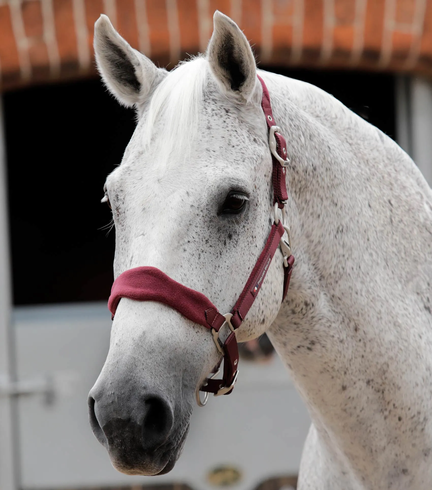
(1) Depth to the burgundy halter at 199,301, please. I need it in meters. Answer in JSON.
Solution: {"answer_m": 1.18}
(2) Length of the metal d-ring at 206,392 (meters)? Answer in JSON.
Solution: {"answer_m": 0.06}
